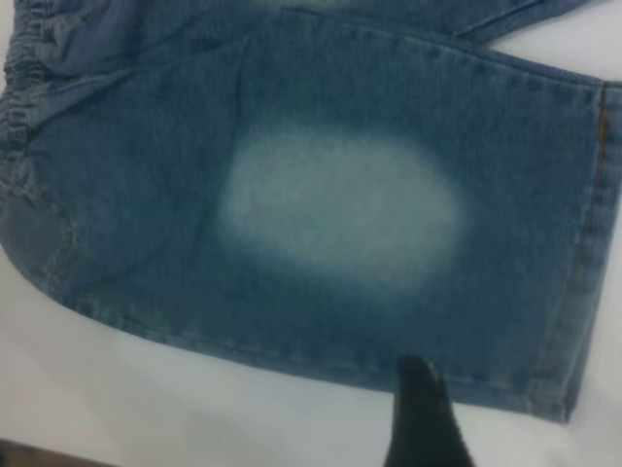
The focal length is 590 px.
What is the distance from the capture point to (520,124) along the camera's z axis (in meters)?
0.341

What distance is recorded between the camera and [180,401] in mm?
410

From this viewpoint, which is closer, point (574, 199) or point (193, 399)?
point (574, 199)

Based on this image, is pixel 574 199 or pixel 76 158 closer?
pixel 574 199

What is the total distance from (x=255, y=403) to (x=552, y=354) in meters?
0.184

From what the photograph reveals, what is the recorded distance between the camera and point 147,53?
0.467 m

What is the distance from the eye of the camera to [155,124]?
45.2 cm

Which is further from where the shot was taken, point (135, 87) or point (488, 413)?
point (135, 87)

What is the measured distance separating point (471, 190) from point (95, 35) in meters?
0.337

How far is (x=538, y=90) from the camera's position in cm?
34.0

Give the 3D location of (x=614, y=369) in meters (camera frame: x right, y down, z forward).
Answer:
(0.158, 0.067, 0.305)

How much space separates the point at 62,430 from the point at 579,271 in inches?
14.77

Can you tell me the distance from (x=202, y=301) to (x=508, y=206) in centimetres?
20.9

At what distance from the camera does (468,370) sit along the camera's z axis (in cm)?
33.0

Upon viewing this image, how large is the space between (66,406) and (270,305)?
0.621 feet

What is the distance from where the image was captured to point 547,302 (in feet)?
1.050

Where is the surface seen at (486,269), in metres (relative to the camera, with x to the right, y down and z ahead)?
(0.102, 0.017, 0.336)

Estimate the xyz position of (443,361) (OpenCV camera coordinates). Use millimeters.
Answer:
(78, 69, 336)

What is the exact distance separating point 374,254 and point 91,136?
258 mm

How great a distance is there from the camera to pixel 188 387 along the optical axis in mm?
409

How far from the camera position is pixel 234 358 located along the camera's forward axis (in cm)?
39.4
